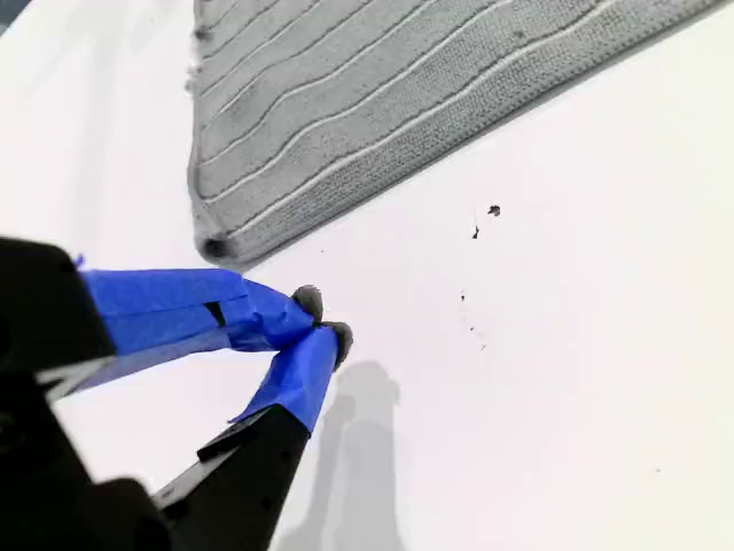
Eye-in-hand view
I want to know how far point (596, 514) is from the camera. (in m) Format: JSON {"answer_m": 0.111}
How far away from the viewer does point (288, 383) sit? (in m) Format: JSON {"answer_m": 0.111}
Say whether point (134, 16) is located less than 0.6 m from the camera that shot this. Format: JSON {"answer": true}
Give me the direct distance from point (290, 181) to point (301, 279). (in m) Format: JSON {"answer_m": 0.051}
depth check: point (301, 279) vs point (707, 528), which is farther
Format: JSON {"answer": "point (301, 279)"}
